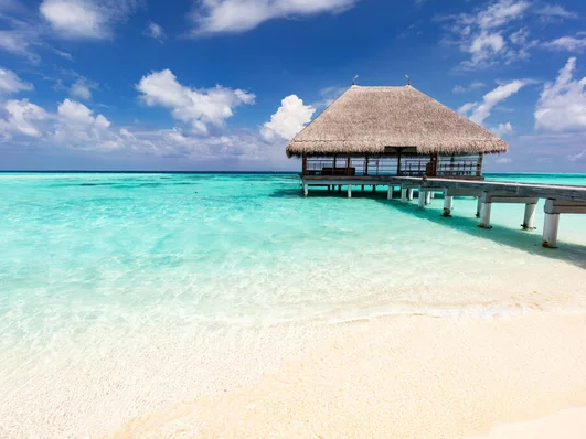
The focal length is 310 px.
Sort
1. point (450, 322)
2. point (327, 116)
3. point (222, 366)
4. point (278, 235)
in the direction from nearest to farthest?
point (222, 366), point (450, 322), point (278, 235), point (327, 116)

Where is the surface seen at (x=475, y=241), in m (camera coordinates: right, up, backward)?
(3.77, -0.45, -6.43)

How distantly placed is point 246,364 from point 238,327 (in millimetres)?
634

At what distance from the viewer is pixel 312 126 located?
1424cm

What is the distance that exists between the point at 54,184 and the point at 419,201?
1349 inches

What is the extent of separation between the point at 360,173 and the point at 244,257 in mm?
12704

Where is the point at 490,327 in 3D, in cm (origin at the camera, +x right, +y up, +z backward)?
(178, -97, -279)

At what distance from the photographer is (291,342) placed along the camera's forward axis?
2623 mm

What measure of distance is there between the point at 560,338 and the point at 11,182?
151 ft

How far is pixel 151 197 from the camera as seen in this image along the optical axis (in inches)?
690

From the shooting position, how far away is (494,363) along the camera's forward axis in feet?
7.39

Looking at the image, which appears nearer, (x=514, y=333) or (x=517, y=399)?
(x=517, y=399)

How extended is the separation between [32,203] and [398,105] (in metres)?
18.2

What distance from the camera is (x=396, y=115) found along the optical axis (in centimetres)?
1471

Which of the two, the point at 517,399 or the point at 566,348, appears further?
the point at 566,348

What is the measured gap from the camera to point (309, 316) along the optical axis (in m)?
3.12

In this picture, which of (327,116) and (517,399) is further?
(327,116)

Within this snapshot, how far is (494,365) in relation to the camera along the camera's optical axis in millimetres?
2228

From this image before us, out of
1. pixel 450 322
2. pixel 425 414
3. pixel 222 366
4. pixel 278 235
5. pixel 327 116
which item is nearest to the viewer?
pixel 425 414

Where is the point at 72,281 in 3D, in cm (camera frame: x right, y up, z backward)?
(-306, -86, -425)

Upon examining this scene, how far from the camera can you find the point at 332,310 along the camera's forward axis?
3.22 m

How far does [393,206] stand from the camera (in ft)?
40.5

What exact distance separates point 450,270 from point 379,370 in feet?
9.42
